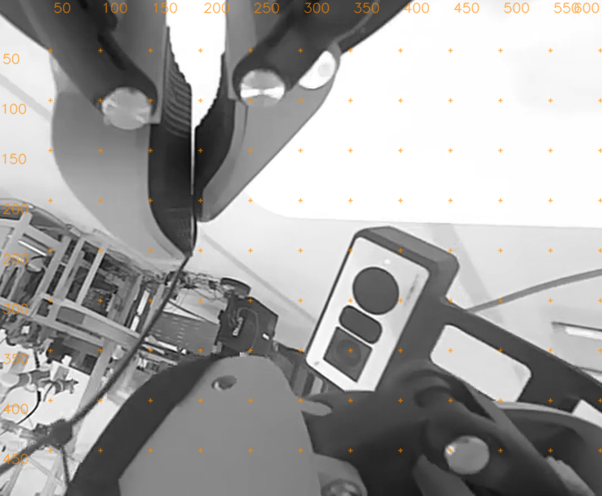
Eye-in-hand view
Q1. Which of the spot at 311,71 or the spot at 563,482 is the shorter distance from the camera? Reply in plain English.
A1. Looks like the spot at 311,71.

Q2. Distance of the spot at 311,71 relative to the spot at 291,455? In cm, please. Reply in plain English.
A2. Approximately 7.0 centimetres.

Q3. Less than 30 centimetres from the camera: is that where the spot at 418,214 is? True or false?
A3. false

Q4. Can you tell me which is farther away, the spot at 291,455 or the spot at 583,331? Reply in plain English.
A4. The spot at 583,331, I'd say.

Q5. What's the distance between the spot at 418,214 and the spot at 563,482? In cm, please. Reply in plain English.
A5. About 52.2 centimetres, straight-line.

